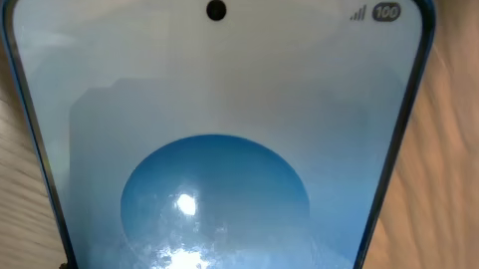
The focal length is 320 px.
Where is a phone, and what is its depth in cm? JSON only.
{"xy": [218, 103], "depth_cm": 5.9}
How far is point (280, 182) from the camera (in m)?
0.066
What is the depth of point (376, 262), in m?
0.209
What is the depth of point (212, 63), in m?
0.056
